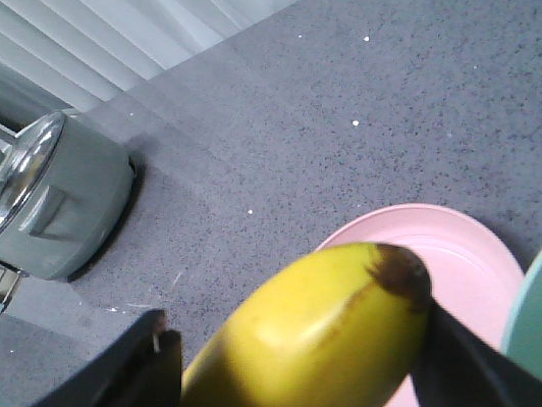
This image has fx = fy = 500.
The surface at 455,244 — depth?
323 mm.
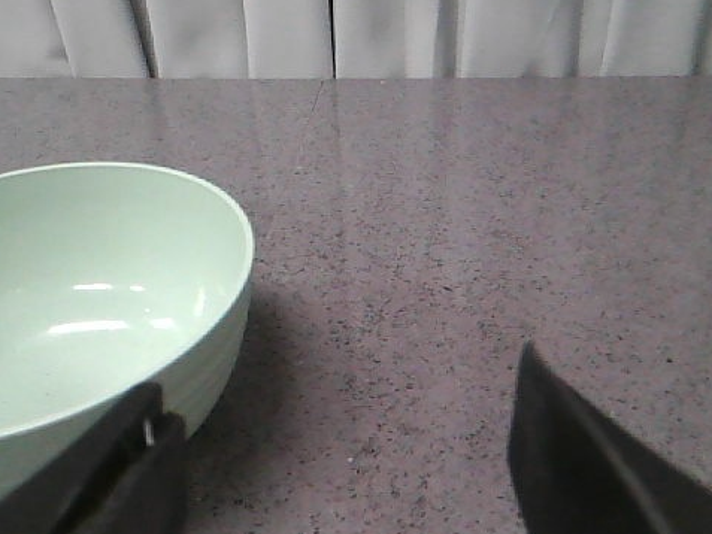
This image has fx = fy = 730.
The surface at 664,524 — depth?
74 mm.
